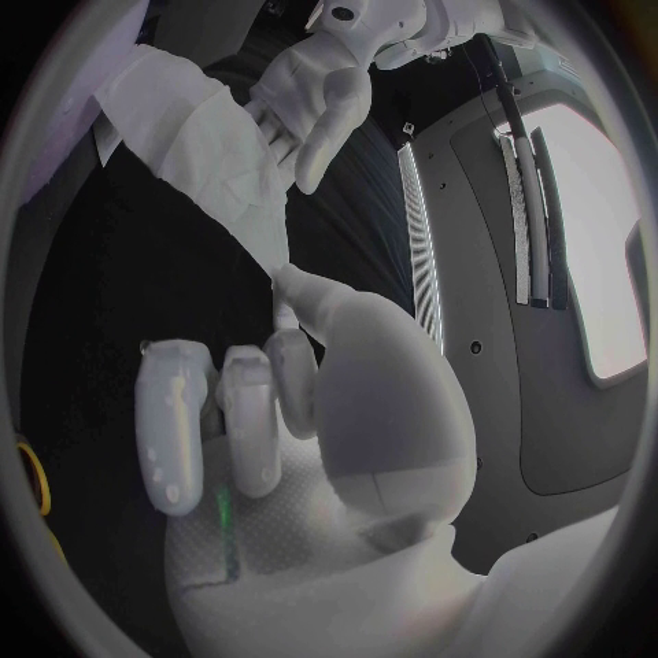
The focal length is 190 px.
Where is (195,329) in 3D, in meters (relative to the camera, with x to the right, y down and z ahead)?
(-0.365, 0.002, 0.449)

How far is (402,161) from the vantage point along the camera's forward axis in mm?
1964

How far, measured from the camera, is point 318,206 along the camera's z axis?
84.5 cm

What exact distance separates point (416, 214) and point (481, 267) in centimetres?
85.6

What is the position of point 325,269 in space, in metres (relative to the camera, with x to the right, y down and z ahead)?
(0.009, -0.217, 0.823)

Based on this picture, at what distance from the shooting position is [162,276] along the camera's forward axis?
0.391 meters

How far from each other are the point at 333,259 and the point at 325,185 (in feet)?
1.190

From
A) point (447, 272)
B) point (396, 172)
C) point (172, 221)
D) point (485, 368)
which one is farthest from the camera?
point (396, 172)

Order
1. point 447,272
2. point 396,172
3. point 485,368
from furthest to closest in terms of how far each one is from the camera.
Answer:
point 396,172 → point 447,272 → point 485,368

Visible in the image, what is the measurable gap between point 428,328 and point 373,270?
2.033 feet

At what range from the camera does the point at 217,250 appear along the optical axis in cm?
51.3

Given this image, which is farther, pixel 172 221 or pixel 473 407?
pixel 473 407

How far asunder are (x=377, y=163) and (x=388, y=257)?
2.781ft

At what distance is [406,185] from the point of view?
1.823 m

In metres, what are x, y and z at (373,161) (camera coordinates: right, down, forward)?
(0.454, -1.226, 1.387)

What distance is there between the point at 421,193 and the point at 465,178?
1.713ft

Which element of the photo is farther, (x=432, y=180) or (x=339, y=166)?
(x=432, y=180)

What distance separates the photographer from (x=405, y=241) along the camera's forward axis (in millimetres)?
1568

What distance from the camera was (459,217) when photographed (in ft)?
4.251

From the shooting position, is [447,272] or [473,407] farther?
[447,272]

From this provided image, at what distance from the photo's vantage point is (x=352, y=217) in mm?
1033

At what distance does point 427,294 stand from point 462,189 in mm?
972

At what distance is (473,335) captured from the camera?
1060 mm
